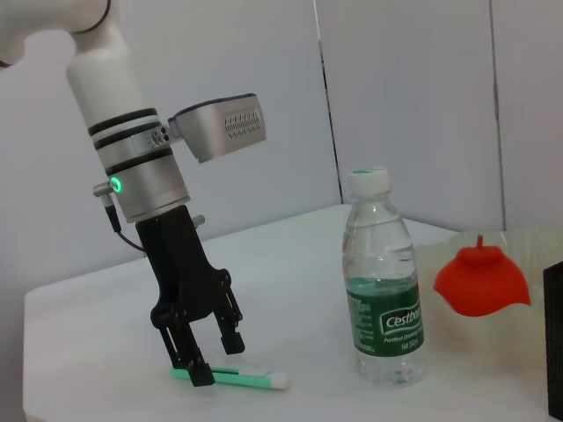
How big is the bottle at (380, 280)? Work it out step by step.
Physical size ≈ 17.7 cm
Edges: (367, 169), (393, 385)
Apparent size = √((393 − 367)² + (385 − 169)²) = 218 px
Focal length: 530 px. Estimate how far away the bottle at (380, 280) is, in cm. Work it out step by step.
Depth = focal length × physical size / apparent size = 530 × 17.7 / 218 = 43.0 cm
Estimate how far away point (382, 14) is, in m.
0.83
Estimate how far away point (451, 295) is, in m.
0.51
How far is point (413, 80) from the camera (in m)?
0.81
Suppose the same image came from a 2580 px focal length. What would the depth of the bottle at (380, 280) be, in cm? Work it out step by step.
Depth = focal length × physical size / apparent size = 2580 × 17.7 / 218 = 209.5 cm
